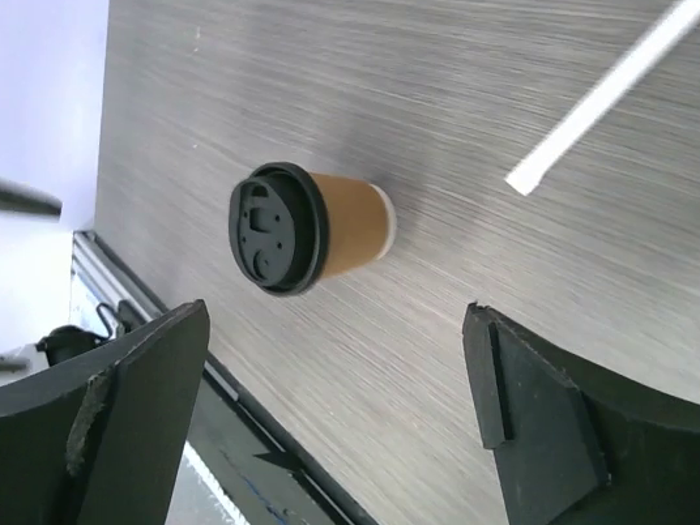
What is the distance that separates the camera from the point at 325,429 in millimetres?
466

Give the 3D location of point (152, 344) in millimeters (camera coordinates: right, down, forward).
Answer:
(-41, 17, 106)

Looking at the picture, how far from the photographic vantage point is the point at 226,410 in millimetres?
578

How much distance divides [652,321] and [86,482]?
27.9cm

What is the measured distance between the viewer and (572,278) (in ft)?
0.977

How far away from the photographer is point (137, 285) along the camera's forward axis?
27.99 inches

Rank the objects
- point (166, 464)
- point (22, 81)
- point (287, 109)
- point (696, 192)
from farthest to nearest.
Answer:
point (22, 81) > point (287, 109) > point (696, 192) > point (166, 464)

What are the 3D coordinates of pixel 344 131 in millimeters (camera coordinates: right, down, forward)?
(-5, -105, 408)

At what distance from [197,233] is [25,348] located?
0.767ft

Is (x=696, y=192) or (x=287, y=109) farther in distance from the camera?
(x=287, y=109)

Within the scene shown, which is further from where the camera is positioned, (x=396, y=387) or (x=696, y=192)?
(x=396, y=387)

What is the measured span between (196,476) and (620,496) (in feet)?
2.177

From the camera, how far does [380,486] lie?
0.426 m

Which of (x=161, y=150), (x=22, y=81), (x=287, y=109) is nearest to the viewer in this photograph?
(x=287, y=109)

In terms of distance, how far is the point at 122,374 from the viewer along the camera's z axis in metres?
0.091

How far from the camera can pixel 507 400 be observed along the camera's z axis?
0.109 m

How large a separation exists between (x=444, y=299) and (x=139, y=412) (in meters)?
0.284

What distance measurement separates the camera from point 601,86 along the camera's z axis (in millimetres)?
273

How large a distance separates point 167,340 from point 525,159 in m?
0.255

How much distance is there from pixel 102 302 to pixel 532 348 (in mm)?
812

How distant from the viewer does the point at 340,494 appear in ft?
1.547

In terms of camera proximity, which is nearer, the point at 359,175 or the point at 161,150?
the point at 359,175

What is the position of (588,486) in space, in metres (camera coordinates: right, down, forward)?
(0.034, 0.032, 0.074)
